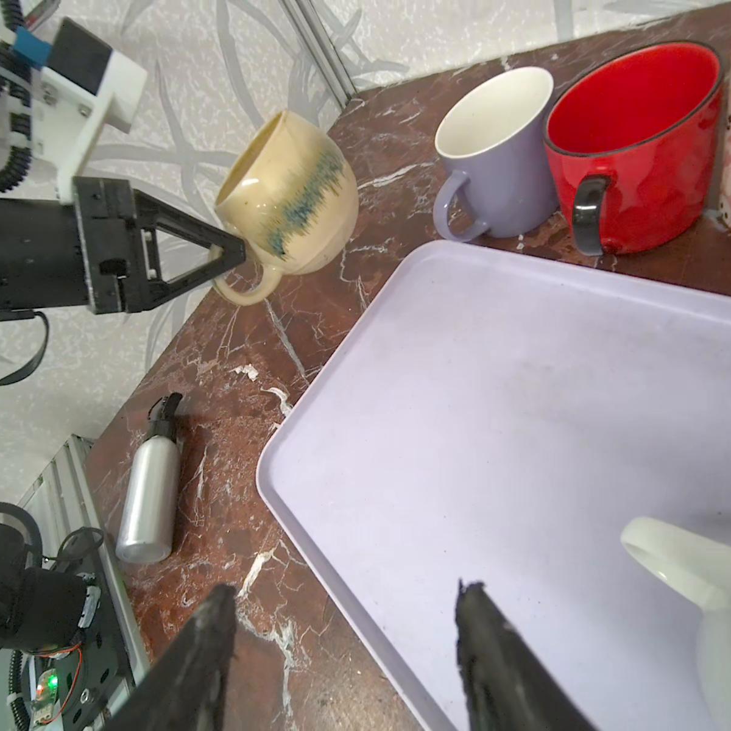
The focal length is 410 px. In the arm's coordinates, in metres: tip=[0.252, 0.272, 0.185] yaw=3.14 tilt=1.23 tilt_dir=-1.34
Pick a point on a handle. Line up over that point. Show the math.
Handle: at (593, 189)
Spot straight below the gripper: (522, 670)
Gap right in the image: about 0.116 m
Gap up in the image: about 0.199 m
Image right, in the arm's axes = (cos(yaw), sin(yaw)) = (cos(3.14), sin(3.14)) = (-1.000, 0.002)
Image up, in the arm's axes = (-sin(yaw), cos(yaw)) = (-0.002, -1.000)
Move = gap right * image right + gap up * image up = 0.116 * (-1.000, 0.002) + 0.199 * (-0.002, -1.000) = (-0.116, -0.199) m
Goal = tip + move = (0.252, 0.272) + (-0.116, -0.199) = (0.136, 0.073) m
Length of the move = sqrt((-0.116)^2 + (-0.199)^2) = 0.230 m
Lined up before moving (within 0.02 m)? 0.230 >= 0.02, so no
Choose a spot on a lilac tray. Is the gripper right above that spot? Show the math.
Lilac tray: at (532, 402)
Spot straight below the gripper: (522, 670)
Gap right in the image: about 0.046 m
Gap up in the image: about 0.134 m
Image right, in the arm's axes = (cos(yaw), sin(yaw)) = (cos(3.14), sin(3.14)) = (-1.000, 0.002)
Image up, in the arm's axes = (-sin(yaw), cos(yaw)) = (-0.002, -1.000)
Move = gap right * image right + gap up * image up = 0.046 * (-1.000, 0.002) + 0.134 * (-0.002, -1.000) = (-0.046, -0.134) m
Goal = tip + move = (0.252, 0.272) + (-0.046, -0.134) = (0.206, 0.138) m
Length of the move = sqrt((-0.046)^2 + (-0.134)^2) = 0.142 m
Lined up (within 0.02 m)? 0.142 >= 0.02, so no
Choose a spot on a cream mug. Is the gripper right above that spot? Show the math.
Cream mug: at (288, 199)
Spot straight below the gripper: (522, 670)
Gap right in the image: about -0.047 m
Gap up in the image: about 0.235 m
Image right, in the arm's axes = (cos(yaw), sin(yaw)) = (cos(3.14), sin(3.14)) = (-1.000, 0.002)
Image up, in the arm's axes = (-sin(yaw), cos(yaw)) = (-0.002, -1.000)
Move = gap right * image right + gap up * image up = -0.047 * (-1.000, 0.002) + 0.235 * (-0.002, -1.000) = (0.047, -0.235) m
Goal = tip + move = (0.252, 0.272) + (0.047, -0.235) = (0.299, 0.037) m
Length of the move = sqrt(0.047^2 + (-0.235)^2) = 0.240 m
Lined up (within 0.02 m)? 0.240 >= 0.02, so no
